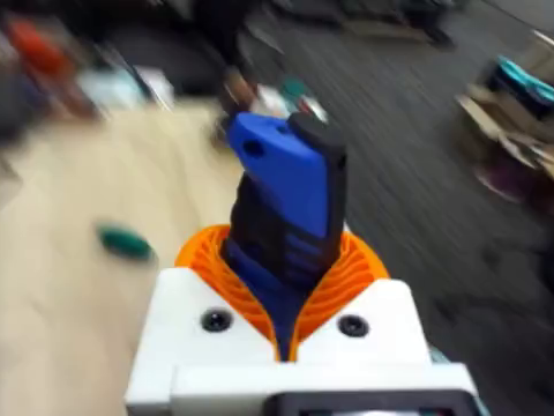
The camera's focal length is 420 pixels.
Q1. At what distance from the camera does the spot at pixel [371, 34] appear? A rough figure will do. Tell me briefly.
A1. The spot at pixel [371, 34] sits about 4.1 m away.

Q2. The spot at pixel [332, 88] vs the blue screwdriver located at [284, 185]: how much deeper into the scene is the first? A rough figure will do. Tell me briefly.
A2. 2.9 m, approximately.

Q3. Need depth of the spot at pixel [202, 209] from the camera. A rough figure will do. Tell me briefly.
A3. Roughly 0.7 m.

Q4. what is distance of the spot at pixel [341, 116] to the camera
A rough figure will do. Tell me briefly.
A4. The camera is 2.8 m from the spot at pixel [341, 116].

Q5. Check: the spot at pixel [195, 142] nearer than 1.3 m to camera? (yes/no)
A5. Yes

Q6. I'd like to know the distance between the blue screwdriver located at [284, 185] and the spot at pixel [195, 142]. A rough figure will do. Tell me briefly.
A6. Close to 0.7 m.

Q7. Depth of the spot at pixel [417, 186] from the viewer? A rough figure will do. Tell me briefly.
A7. About 2.5 m from the camera.

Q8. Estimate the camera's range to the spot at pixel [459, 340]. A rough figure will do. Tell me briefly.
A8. Roughly 1.8 m from the viewpoint.

